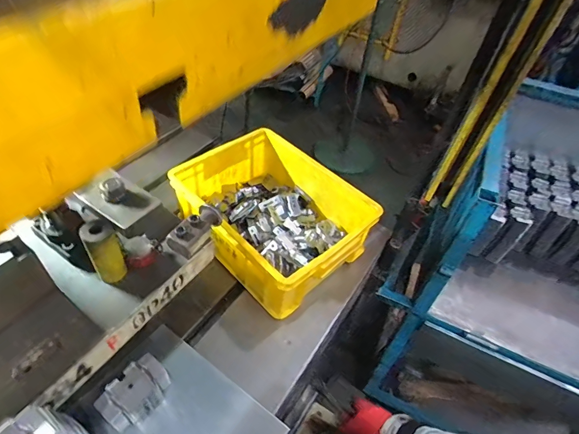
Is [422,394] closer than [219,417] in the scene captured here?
No

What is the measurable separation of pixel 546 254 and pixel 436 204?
0.547 metres

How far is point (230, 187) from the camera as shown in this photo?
839mm

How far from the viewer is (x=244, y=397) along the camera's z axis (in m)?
0.565

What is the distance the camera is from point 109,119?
20.5 cm

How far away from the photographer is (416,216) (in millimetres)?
950

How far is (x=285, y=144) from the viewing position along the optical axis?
82.1cm

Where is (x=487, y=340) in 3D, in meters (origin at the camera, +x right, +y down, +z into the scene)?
(0.517, 0.324, 1.003)

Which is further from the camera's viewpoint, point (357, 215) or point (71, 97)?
point (357, 215)

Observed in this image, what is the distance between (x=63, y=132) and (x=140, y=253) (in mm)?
383

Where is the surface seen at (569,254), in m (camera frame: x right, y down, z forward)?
(0.826, 0.112, 1.148)

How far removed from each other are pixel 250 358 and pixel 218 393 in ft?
0.247

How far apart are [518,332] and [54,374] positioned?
1.130 metres

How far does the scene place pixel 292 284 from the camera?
580mm

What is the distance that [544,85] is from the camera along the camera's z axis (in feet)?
3.749

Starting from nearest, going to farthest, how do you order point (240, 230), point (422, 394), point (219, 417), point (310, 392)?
point (219, 417)
point (240, 230)
point (310, 392)
point (422, 394)

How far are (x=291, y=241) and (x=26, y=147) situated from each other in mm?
569

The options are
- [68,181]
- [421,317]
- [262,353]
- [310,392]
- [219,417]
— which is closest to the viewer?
[68,181]

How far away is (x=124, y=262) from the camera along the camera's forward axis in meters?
0.522

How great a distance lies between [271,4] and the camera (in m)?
0.280

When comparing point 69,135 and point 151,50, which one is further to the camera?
point 151,50

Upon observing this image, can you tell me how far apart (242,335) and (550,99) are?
1149 millimetres

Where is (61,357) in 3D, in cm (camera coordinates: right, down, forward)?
(-28.9, 17.8, 45.7)
